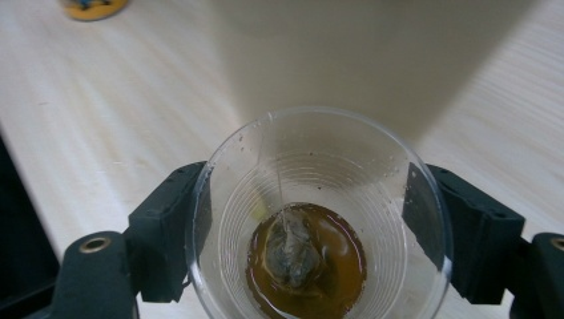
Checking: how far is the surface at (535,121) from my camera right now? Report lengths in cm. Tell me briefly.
Looks like 20.6 cm.
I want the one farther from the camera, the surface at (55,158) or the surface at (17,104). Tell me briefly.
It would be the surface at (17,104).
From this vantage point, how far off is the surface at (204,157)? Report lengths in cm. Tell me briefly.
Roughly 19.8 cm.
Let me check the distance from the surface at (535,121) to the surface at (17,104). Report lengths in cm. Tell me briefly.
39.7 cm or so.
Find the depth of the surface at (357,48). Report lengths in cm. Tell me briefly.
It's roughly 25.5 cm from the lens.
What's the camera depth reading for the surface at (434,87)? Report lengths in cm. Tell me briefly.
Roughly 22.7 cm from the viewpoint.
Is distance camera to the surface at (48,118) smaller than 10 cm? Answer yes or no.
no
